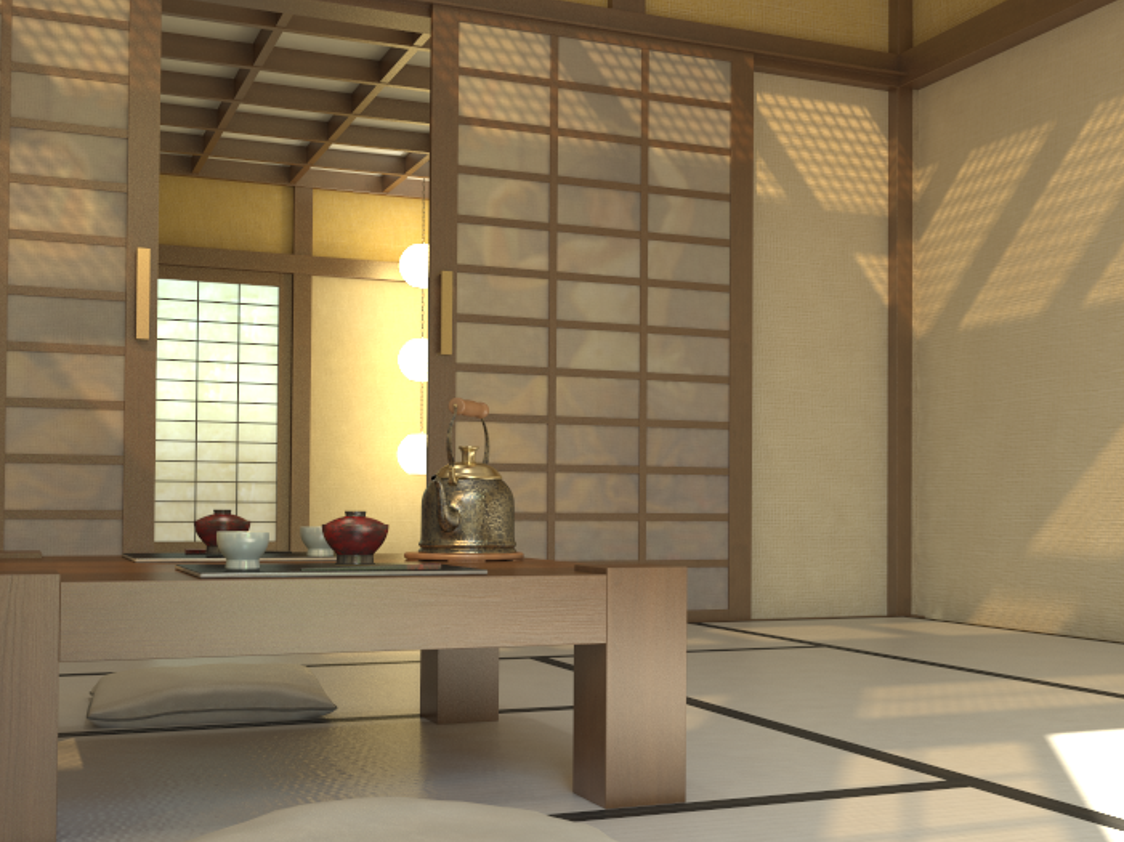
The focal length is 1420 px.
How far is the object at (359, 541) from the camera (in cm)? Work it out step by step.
Edges: (321, 530), (388, 530)
Actual size: about 10.0 cm
Apparent size = 388 - 321 = 67 px
Distance = focal length * actual size / apparent size = 1420 * 10.0 / 67 = 211.9 cm
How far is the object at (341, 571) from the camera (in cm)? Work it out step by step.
Edges: (182, 573), (487, 569)
Actual size: about 45.1 cm
Apparent size = sqrt((487 - 182)^2 + (573 - 569)^2) = 305 px
Distance = focal length * actual size / apparent size = 1420 * 45.1 / 305 = 210.0 cm
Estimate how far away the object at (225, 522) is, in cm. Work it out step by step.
Edges: (202, 541), (248, 519)
Actual size: about 9.3 cm
Apparent size = sqrt((248 - 202)^2 + (541 - 519)^2) = 51 px
Distance = focal length * actual size / apparent size = 1420 * 9.3 / 51 = 258.9 cm
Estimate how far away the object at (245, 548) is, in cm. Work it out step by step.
Edges: (217, 544), (269, 544)
Actual size: about 7.4 cm
Apparent size = 269 - 217 = 52 px
Distance = focal length * actual size / apparent size = 1420 * 7.4 / 52 = 202.1 cm
